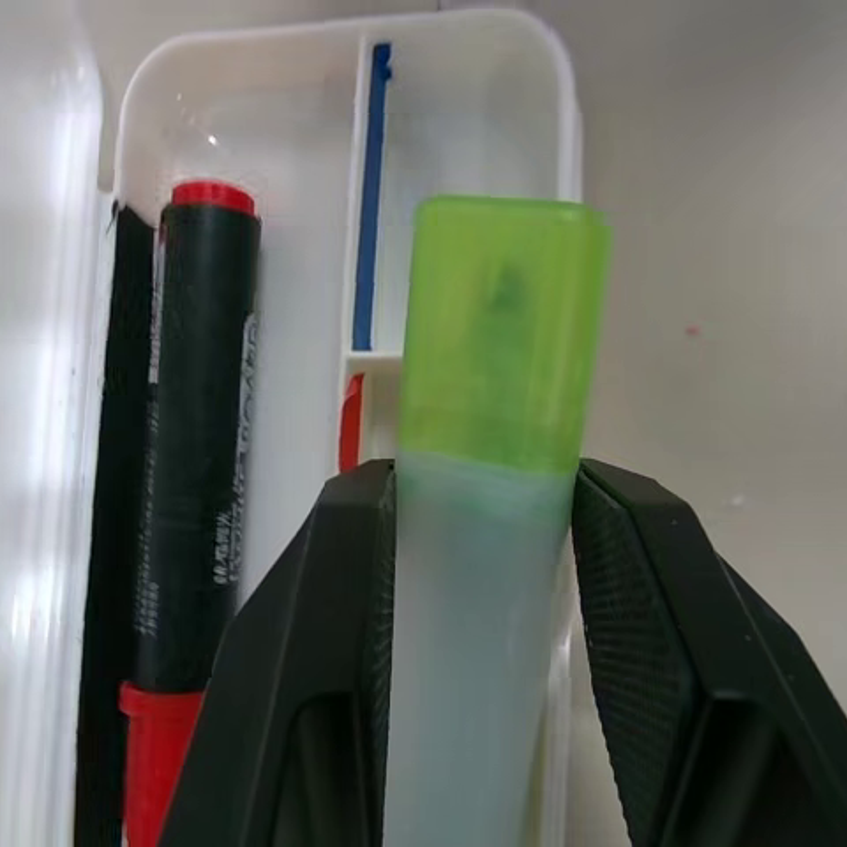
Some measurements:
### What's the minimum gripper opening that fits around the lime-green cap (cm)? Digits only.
2.6

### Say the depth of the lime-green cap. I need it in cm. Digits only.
9.3

